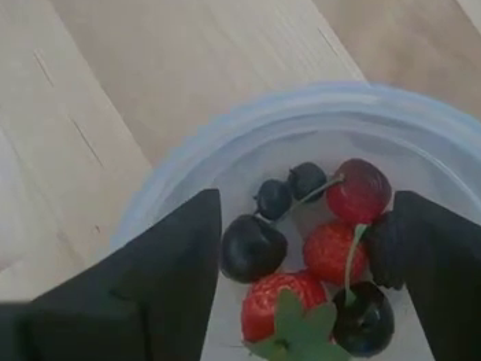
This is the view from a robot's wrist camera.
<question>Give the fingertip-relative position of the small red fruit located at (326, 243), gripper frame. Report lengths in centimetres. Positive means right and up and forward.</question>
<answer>0.8, -3.1, 3.5</answer>
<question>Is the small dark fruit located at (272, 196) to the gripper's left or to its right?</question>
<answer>left</answer>
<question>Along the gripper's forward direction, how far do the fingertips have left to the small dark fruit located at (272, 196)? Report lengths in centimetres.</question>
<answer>4.6</answer>
